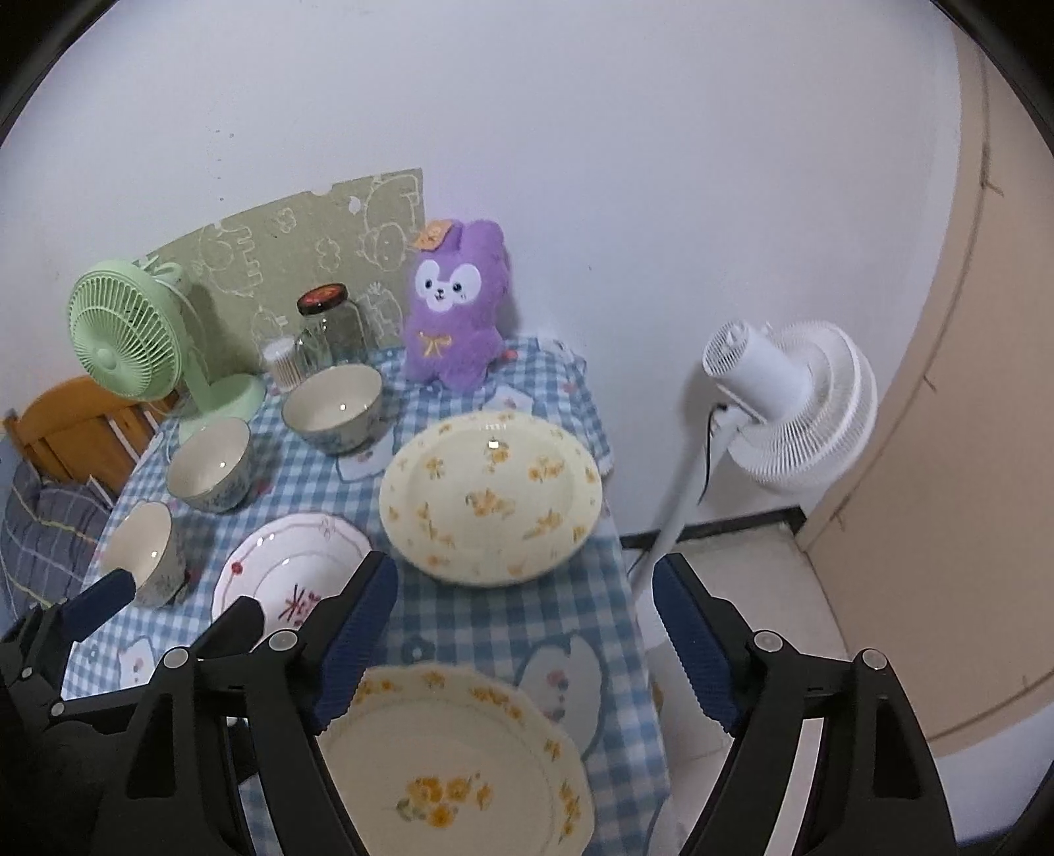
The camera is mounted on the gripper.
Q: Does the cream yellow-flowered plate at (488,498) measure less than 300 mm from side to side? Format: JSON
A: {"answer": true}
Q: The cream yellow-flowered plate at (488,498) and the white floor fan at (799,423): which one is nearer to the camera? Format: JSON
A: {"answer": "cream yellow-flowered plate"}
